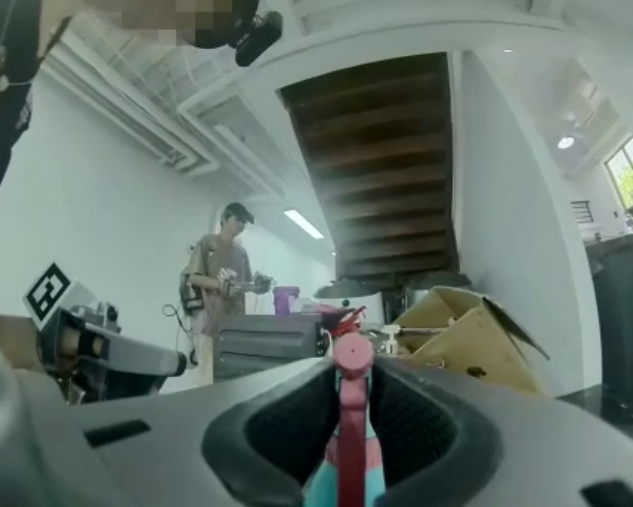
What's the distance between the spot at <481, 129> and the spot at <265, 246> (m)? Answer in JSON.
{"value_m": 3.0}
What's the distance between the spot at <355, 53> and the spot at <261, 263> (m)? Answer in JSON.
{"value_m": 2.8}
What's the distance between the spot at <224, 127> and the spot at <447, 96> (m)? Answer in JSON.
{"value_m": 1.8}
